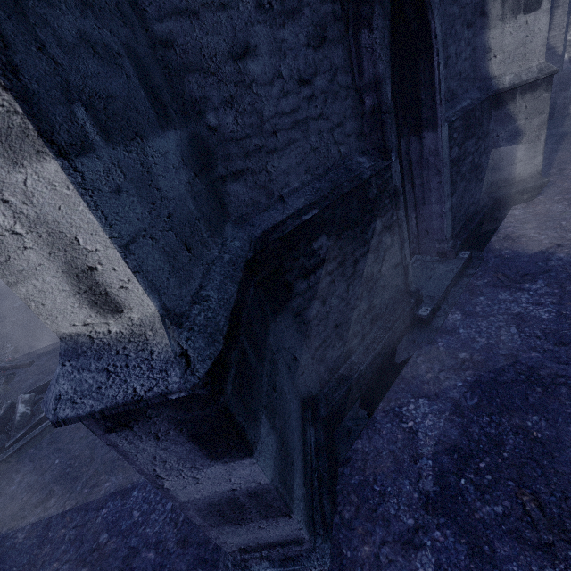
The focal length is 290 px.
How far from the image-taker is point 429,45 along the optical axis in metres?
3.69

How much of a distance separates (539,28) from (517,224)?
132 inches

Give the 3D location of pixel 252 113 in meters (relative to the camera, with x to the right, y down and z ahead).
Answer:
(-0.27, -1.38, 2.29)

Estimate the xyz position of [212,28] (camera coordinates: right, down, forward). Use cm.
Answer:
(-50, -178, 198)

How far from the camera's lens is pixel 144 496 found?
341 cm

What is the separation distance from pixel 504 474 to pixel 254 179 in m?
3.39

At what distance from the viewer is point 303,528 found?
80.4 inches

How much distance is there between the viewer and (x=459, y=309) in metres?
4.31

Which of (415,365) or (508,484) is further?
(415,365)

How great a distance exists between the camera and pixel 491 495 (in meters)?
2.45

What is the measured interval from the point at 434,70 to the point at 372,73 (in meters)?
1.55

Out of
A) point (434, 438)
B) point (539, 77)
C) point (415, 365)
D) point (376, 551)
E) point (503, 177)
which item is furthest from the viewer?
point (503, 177)

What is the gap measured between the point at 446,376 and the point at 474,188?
3.95m

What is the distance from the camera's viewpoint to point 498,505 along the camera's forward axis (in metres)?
2.38

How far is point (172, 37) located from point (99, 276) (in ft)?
5.61

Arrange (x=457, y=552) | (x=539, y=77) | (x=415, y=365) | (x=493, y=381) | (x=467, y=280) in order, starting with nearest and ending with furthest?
(x=457, y=552)
(x=493, y=381)
(x=415, y=365)
(x=467, y=280)
(x=539, y=77)

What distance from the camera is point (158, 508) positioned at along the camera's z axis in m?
3.24

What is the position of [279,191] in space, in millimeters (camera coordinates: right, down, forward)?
(-53, -863, 2619)

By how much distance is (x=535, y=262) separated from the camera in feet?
15.2

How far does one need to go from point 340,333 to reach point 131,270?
100 inches

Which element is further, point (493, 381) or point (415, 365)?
point (415, 365)

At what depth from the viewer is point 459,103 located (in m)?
4.75

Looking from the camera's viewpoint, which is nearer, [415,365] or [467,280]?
[415,365]
